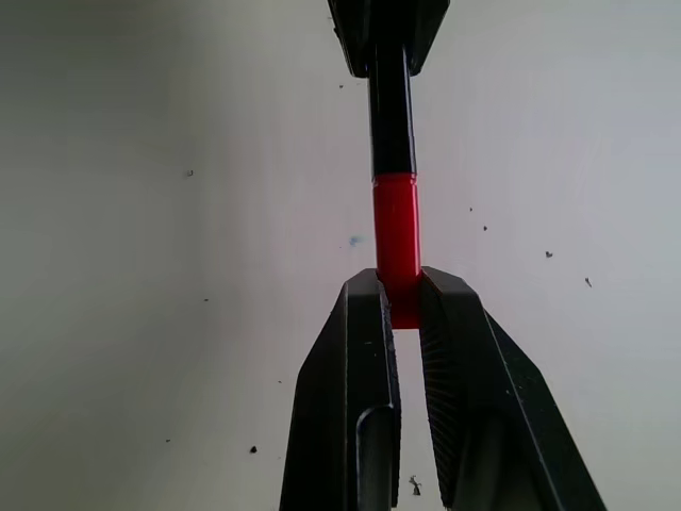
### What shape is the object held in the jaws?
A thin, straight cylinder

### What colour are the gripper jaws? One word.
Black

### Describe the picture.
Black gripper jaws hold the red end of a slim black and red stick-like object above a pale surface scattered with small dark specks.

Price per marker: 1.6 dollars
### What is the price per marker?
The price per marker is 1.6 dollars.

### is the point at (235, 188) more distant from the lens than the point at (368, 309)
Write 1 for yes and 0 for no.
1

